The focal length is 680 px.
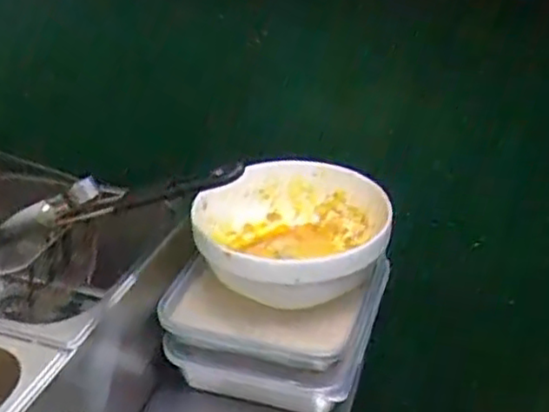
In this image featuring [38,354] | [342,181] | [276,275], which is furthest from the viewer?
[342,181]

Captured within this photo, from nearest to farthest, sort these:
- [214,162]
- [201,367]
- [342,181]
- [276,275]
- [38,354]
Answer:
[38,354], [276,275], [201,367], [342,181], [214,162]

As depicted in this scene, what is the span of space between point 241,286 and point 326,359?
0.11m

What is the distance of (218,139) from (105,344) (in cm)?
30.1

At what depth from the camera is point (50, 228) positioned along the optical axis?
66.7 cm

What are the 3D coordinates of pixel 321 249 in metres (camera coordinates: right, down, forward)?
(0.054, 0.050, 0.779)

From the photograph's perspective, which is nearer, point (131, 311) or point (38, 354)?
point (38, 354)

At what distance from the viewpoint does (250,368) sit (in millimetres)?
678

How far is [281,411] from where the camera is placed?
2.313ft

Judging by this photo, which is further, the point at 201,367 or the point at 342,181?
the point at 342,181

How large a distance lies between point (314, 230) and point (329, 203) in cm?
3.6

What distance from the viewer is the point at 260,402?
27.90 inches

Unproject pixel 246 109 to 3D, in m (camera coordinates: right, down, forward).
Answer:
(-0.034, -0.116, 0.821)

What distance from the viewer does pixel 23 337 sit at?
0.57 m

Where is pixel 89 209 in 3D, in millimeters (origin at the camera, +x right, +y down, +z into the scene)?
(-177, 4, 650)

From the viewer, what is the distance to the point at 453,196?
0.68 meters

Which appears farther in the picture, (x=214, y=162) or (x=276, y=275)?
(x=214, y=162)

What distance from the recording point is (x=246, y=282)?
25.93 inches

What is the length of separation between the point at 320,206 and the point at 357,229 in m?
0.06

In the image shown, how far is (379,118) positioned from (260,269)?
0.21 m

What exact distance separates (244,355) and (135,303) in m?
0.13

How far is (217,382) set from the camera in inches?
27.68

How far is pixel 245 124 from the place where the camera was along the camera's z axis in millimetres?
844
